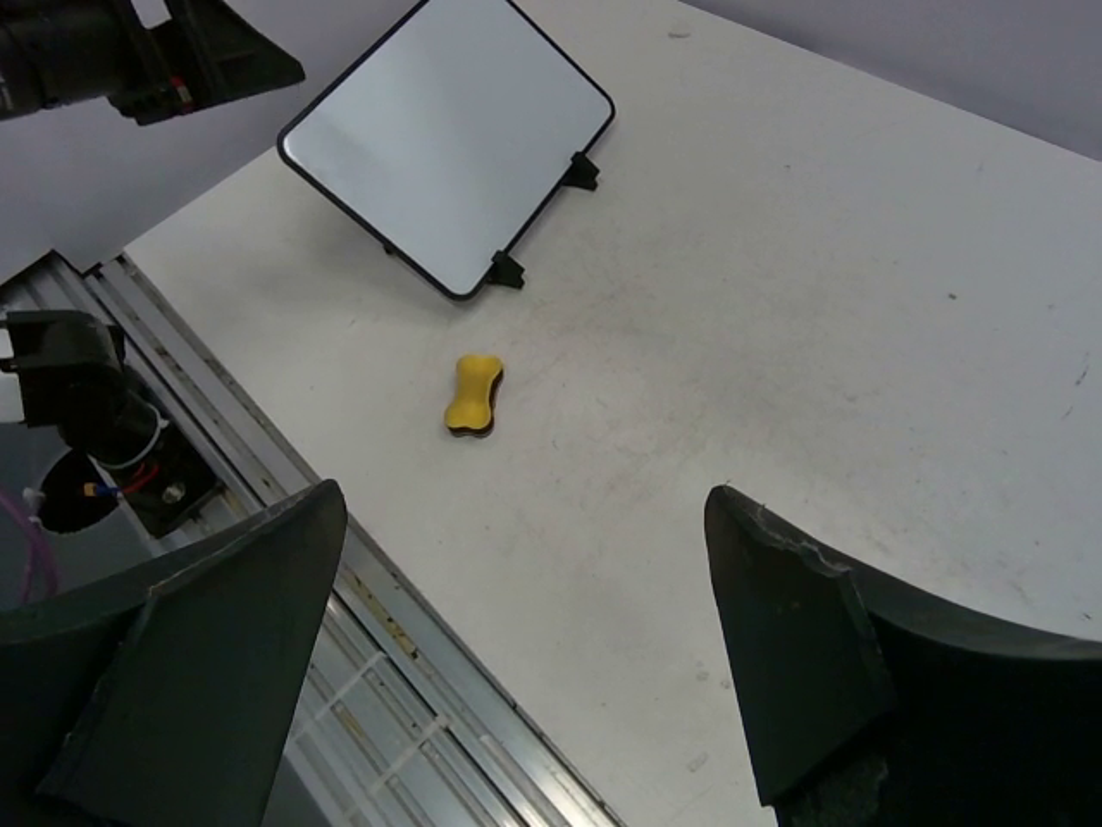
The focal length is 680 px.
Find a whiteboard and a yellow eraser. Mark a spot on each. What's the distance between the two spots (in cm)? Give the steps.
Whiteboard: at (441, 142), depth ~ 62.3 cm
Yellow eraser: at (469, 417), depth ~ 55.4 cm
Offset in the image plane ~ 25.9 cm
Depth offset = 62.3 - 55.4 = 6.9 cm
Distance = sqrt(offset in the image plane**2 + depth offset**2) = sqrt(25.9**2 + 6.9**2) = 26.8 cm
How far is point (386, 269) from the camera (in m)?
0.681
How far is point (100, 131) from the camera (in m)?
0.726
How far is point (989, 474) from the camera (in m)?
0.485
